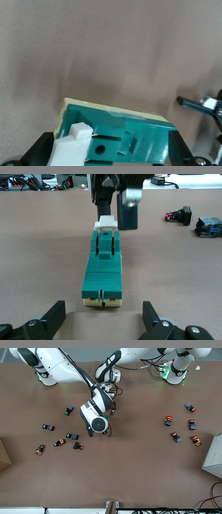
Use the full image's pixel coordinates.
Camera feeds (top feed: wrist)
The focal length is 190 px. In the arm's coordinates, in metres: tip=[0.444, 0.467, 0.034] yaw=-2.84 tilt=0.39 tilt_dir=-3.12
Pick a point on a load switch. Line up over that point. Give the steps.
Load switch: at (128, 141)
Spot straight below the gripper: (112, 134)
Offset right in the image ≈ 0.018 m
Offset up in the image ≈ -0.016 m
Image right, in the arm's axes = (cos(yaw), sin(yaw)) = (cos(-2.84), sin(-2.84)) = (-0.955, -0.297)
Image up, in the arm's axes = (-sin(yaw), cos(yaw)) = (0.297, -0.955)
Move = offset right × image right + offset up × image up = 0.018 × (-0.955, -0.297) + (-0.016) × (0.297, -0.955) = (-0.022, 0.010) m
Goal = tip + move = (0.444, 0.467) + (-0.022, 0.010) = (0.422, 0.477) m
Length of the move = √((-0.022)² + 0.010²) = 0.024 m
Already lined up (within 0.02 m)? 0.024 ≥ 0.02, so no
